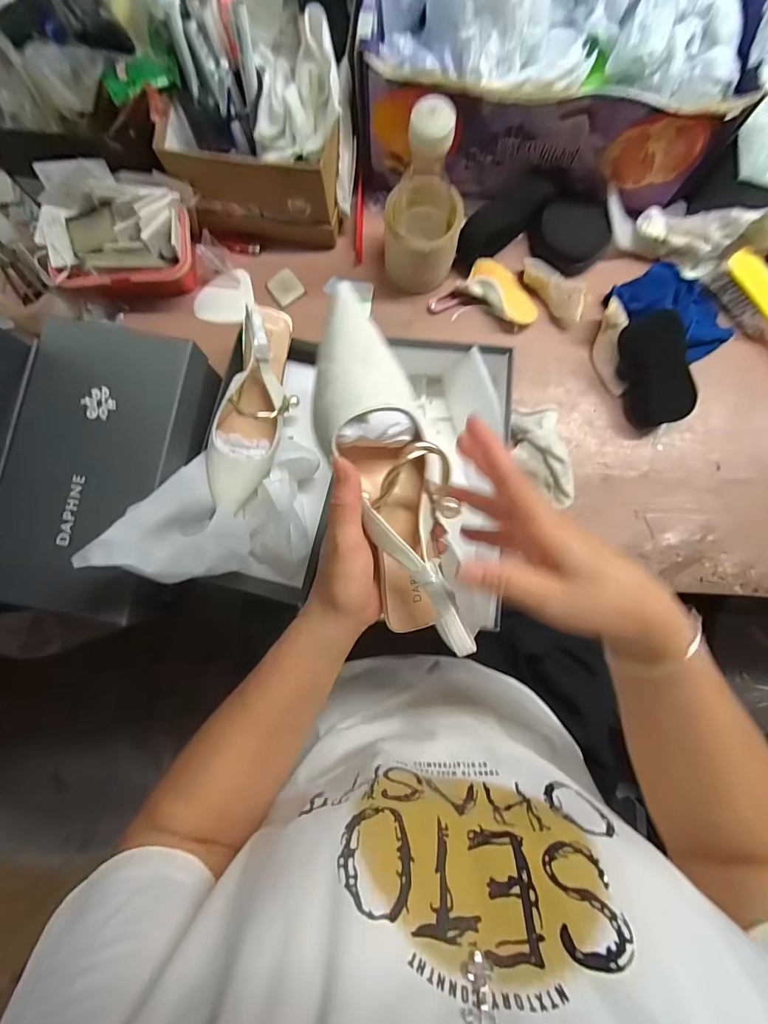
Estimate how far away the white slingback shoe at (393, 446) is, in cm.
27.0
